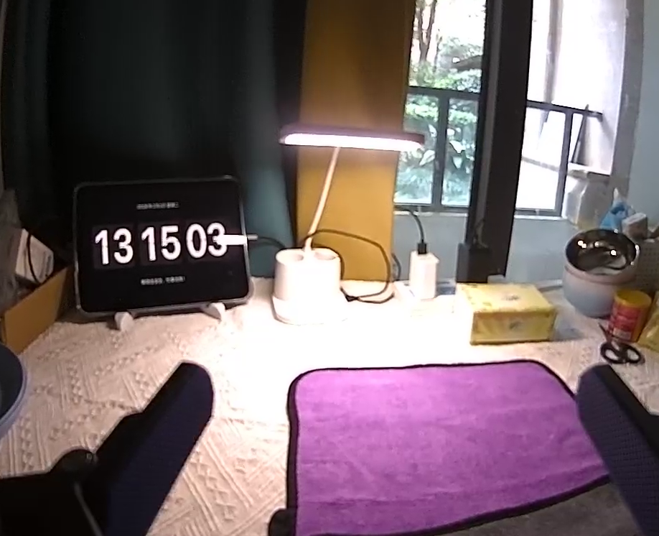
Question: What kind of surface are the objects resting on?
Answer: They are on a table covered with a white, textured cloth.

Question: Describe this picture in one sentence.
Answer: A lit desk lamp, a tablet showing a clock, a purple cloth and various small items sit on a covered table by a window, with dark gripper jaws at the lower edges.

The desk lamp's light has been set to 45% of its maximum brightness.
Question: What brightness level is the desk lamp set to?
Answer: The desk lamp is set to 45% of its maximum brightness.

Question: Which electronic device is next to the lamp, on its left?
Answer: A tablet showing a clock

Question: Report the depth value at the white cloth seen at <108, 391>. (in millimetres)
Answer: Around 409 mm.

